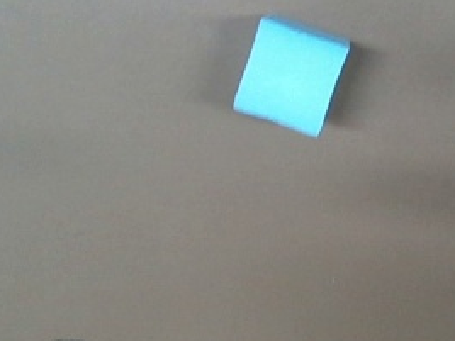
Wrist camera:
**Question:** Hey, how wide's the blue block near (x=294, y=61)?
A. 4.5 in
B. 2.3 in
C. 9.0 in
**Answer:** B

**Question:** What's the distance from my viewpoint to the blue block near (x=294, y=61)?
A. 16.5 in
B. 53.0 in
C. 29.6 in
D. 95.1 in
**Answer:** A

